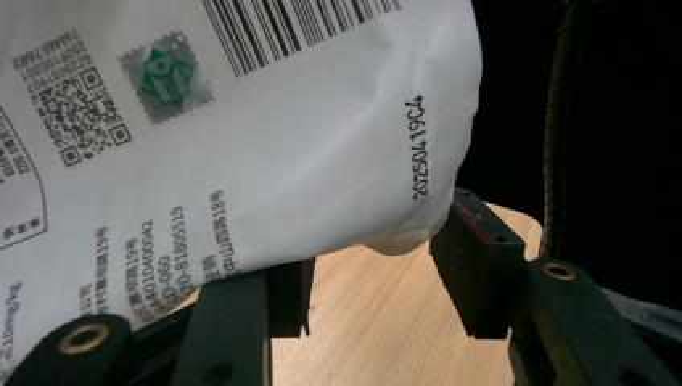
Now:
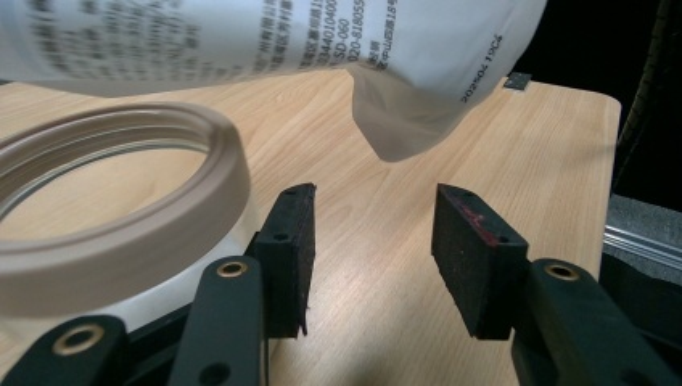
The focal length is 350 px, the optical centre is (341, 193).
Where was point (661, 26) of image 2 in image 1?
[550, 197]
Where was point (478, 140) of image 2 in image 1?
[408, 267]
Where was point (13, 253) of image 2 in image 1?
out of view
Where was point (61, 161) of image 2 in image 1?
out of view
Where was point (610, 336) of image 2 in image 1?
on the gripper
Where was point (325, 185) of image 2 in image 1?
hidden
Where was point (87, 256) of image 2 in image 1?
out of view
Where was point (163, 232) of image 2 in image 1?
out of view
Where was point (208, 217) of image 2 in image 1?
out of view
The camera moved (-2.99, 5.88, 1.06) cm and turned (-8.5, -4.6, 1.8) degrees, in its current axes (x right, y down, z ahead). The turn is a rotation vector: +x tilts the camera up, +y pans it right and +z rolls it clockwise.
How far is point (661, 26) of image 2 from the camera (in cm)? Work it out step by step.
Same point in image 1: (550, 197)
Lens distortion: small
Without the rotation = (550, 197) rotated by (8.5, 4.6, -1.8) degrees = (592, 136)
Disparity in y = 136 - 26 = 110 px
Pixels from centre = 136 - 193 = -57 px
Depth = (focal length * move down - pixels from centre * move ahead) / disparity = (350 * 5.88 - (-57) * 1.06) / 110 = (2058 - (-60.42)) / 110 = 2118.42 / 110 = 19.3 cm
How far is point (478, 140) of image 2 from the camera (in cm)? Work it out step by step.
Same point in image 1: (408, 267)
Lens distortion: small
Without the rotation = (408, 267) rotated by (8.5, 4.6, -1.8) degrees = (438, 212)
Disparity in y = 212 - 140 = 72 px
Pixels from centre = 212 - 193 = 19 px
Depth = (focal length * move down - pixels from centre * move ahead) / disparity = (350 * 5.88 - 19 * 1.06) / 72 = (2058 - 20.14) / 72 = 2037.86 / 72 = 28.3 cm
